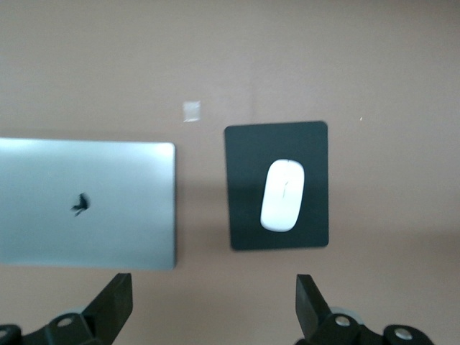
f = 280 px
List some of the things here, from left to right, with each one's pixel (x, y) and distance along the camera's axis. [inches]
1. silver laptop: [63, 203], 17.8 in
2. clear tape piece: [191, 109], 17.2 in
3. black mouse pad: [251, 150], 17.5 in
4. white computer mouse: [282, 200], 17.8 in

